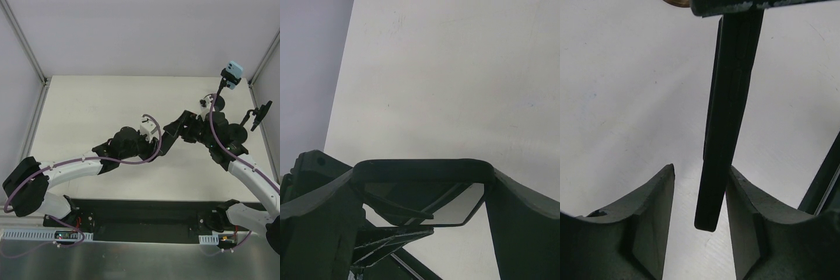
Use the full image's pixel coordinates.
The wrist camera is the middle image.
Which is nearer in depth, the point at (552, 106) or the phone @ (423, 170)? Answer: The phone @ (423, 170)
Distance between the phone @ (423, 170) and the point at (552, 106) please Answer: 24.8 centimetres
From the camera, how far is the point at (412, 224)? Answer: 18.1 centimetres
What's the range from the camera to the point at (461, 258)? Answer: 35.0 centimetres
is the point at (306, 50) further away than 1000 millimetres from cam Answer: Nope
